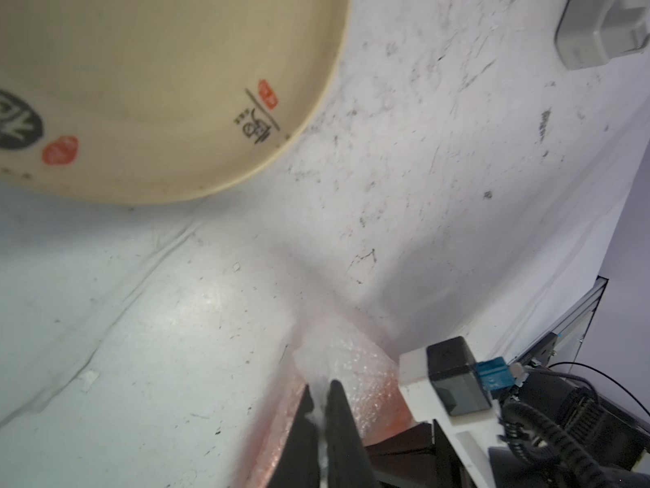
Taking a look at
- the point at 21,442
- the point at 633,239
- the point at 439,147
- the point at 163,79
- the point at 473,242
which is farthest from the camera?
the point at 633,239

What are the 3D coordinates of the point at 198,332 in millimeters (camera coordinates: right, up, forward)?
(-62, -40, 135)

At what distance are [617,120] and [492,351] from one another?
27.6cm

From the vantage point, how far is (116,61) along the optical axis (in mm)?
81

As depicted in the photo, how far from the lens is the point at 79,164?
0.08 m

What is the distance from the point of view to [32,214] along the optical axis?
0.300 feet

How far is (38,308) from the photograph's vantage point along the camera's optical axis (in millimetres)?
101

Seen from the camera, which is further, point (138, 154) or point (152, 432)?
point (152, 432)

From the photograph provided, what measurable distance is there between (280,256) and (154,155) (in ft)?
0.23

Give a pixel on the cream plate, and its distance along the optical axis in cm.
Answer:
(132, 96), 8.5 cm

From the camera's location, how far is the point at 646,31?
0.605ft

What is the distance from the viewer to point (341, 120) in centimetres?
13.4

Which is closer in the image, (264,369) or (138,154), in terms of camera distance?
(138,154)

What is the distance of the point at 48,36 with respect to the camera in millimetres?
73

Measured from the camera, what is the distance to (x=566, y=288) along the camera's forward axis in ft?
1.32

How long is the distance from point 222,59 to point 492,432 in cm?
22.2

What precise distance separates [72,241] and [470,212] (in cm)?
23.6

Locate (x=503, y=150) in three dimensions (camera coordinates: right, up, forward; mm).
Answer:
(138, 68, 207)
